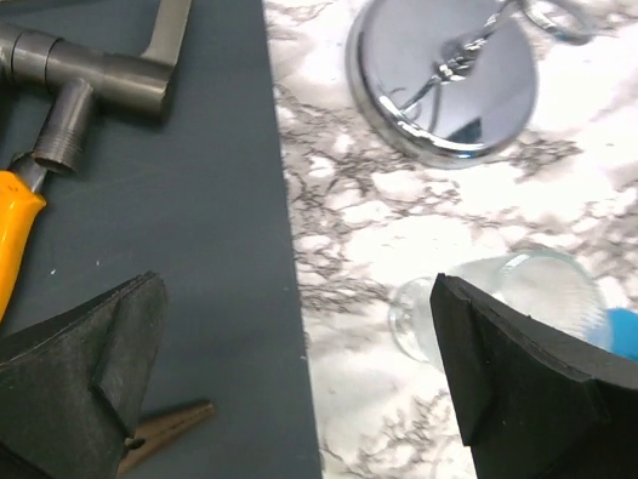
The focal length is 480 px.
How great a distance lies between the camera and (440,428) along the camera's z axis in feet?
1.032

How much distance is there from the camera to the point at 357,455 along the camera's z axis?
29.7 cm

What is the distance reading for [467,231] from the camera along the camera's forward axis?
341 mm

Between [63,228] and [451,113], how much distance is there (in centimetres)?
25.2

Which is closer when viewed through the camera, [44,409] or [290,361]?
[44,409]

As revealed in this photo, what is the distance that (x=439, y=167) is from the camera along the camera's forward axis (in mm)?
341

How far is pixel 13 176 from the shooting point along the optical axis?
0.215m

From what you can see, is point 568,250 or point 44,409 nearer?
point 44,409

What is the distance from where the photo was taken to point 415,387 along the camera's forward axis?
1.029 ft

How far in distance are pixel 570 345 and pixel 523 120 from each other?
298mm

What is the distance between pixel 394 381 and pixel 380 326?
0.119 feet

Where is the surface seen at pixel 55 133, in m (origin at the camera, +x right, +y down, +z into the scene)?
(-0.120, -0.048, 0.213)

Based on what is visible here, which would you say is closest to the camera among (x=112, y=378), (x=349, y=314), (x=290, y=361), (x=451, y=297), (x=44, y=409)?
(x=44, y=409)

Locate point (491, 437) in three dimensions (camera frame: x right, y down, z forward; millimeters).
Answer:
(38, 44, 105)

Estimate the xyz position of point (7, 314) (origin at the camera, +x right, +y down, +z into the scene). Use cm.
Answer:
(-14.5, 3.5, 22.0)

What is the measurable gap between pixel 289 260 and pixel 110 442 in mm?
153

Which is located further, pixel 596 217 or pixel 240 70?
pixel 596 217

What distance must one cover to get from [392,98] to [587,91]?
0.631ft

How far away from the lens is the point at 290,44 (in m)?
0.325

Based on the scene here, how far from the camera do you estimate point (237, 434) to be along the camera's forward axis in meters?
0.240

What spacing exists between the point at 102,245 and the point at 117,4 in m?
0.130

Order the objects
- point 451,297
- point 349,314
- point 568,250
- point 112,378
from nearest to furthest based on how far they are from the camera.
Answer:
point 112,378 < point 451,297 < point 349,314 < point 568,250

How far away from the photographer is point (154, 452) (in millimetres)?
225
